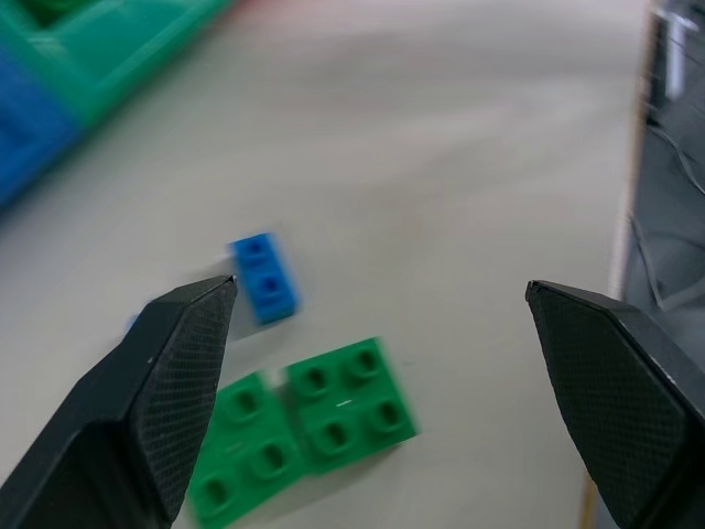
Question: What is the distance between the camera and the green block at (310, 423), in millimetres?
Answer: That's 127 mm.

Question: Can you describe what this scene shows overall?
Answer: Two black gripper fingers are open above a pale tabletop where green and blue studded toy bricks are lying. Large green and blue plastic objects are partly visible in the upper left corner. Beyond the table's edge on the right is a dark grey area with some cables.

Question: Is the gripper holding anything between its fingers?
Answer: No, it isn't gripping anything.

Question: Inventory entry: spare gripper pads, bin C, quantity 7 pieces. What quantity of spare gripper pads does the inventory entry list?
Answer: The entry lists 7 pieces.

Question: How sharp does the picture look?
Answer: The picture is rather soft, with noticeable blur toward the upper left.

